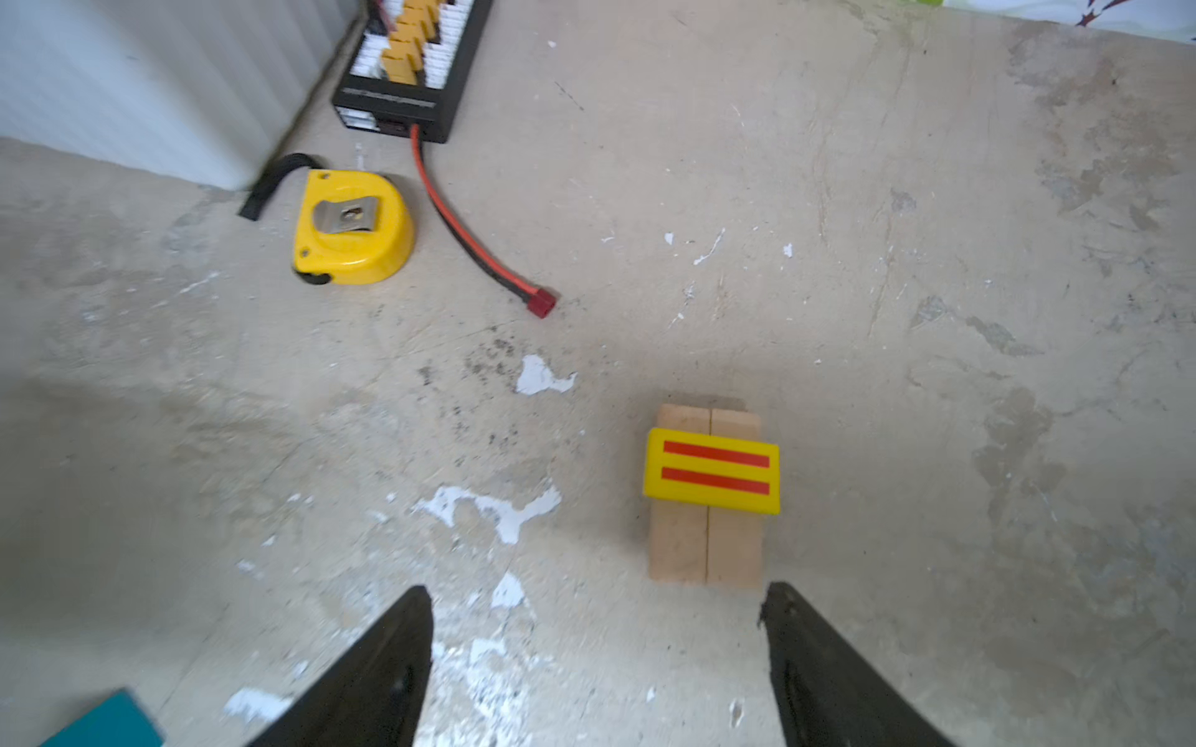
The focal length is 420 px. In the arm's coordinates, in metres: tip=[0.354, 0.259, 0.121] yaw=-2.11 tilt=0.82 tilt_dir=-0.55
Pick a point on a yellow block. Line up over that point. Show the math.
Yellow block: at (712, 470)
Spot straight below the gripper: (589, 571)
Offset right in the image ≈ 0.053 m
Offset up in the image ≈ 0.040 m
Image right, in the arm's axes = (cos(yaw), sin(yaw)) = (cos(-2.11), sin(-2.11)) = (-0.513, -0.858)
Image up, in the arm's axes = (-sin(yaw), cos(yaw)) = (0.858, -0.513)
Move = offset right × image right + offset up × image up = 0.053 × (-0.513, -0.858) + 0.040 × (0.858, -0.513) = (0.007, -0.066) m
New position = tip + move = (0.354, 0.259) + (0.007, -0.066) = (0.361, 0.193) m
Length of the move = √(0.007² + (-0.066)²) = 0.066 m
Lined up before moving (within 0.02 m)? 0.066 ≥ 0.02, so no
